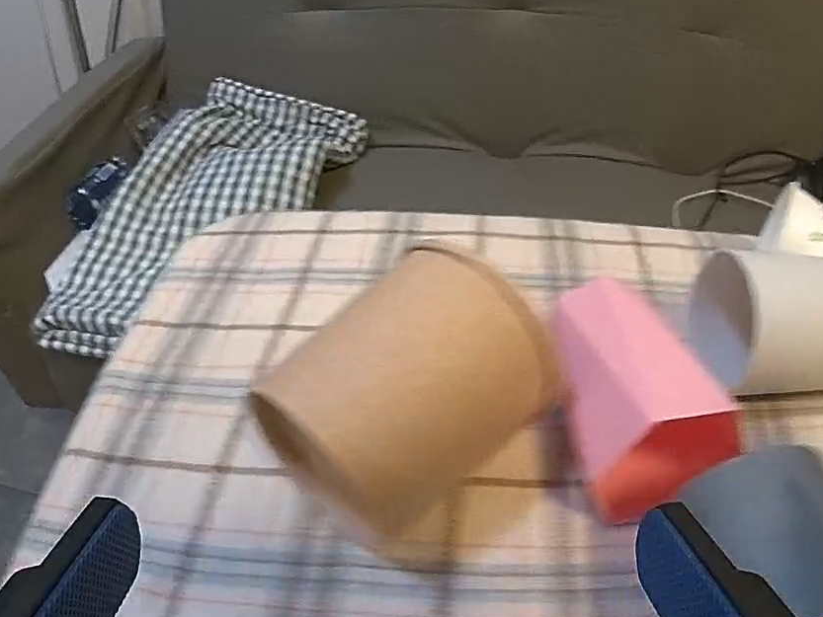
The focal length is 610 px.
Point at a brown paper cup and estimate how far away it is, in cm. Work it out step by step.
Pixel: (438, 363)
Opposite edges: (342, 310), (476, 466)
Apparent span = sqrt((476 - 342)**2 + (466 - 310)**2) = 206 px
Real span ~ 7.3 cm
Depth = focal length * real span / apparent span = 610 * 7.3 / 206 = 21.6 cm
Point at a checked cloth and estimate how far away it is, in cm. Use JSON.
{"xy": [257, 167], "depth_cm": 76.3}
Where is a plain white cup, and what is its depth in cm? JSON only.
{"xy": [773, 323], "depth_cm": 22.7}
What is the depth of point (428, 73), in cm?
87.6
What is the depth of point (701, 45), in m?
0.768
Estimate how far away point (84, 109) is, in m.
0.800
